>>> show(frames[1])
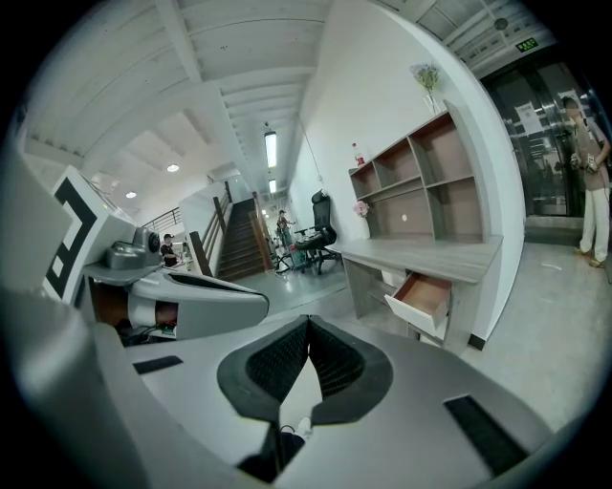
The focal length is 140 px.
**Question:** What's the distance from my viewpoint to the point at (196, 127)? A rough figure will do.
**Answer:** 2.3 m

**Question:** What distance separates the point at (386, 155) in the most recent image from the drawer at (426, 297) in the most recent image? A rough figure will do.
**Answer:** 0.8 m

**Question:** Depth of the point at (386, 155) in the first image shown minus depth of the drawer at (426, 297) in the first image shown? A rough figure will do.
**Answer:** 0.3 m

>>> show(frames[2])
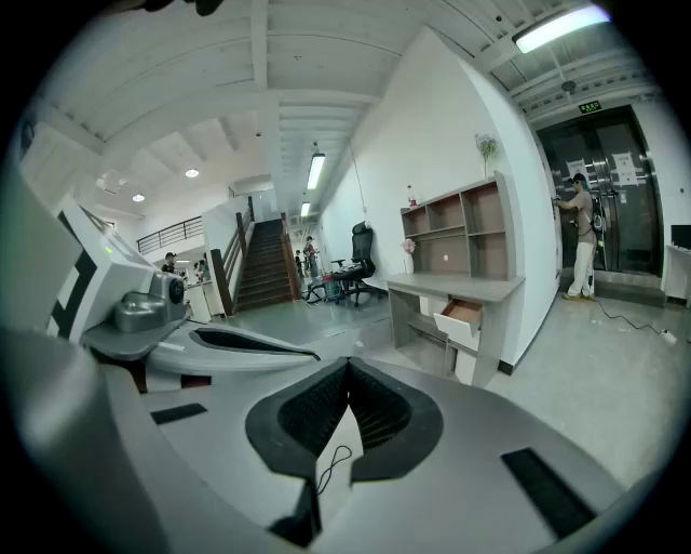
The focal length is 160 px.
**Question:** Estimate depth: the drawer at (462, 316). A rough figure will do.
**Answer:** 0.7 m

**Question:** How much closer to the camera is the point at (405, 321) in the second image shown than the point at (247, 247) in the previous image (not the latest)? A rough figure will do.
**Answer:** 1.9 m

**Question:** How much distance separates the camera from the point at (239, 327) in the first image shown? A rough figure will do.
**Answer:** 0.1 m

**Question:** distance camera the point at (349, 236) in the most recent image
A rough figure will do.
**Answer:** 3.1 m

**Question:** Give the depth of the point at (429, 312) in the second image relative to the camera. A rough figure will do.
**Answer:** 1.5 m

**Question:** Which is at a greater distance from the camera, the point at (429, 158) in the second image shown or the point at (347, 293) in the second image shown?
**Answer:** the point at (347, 293) in the second image shown

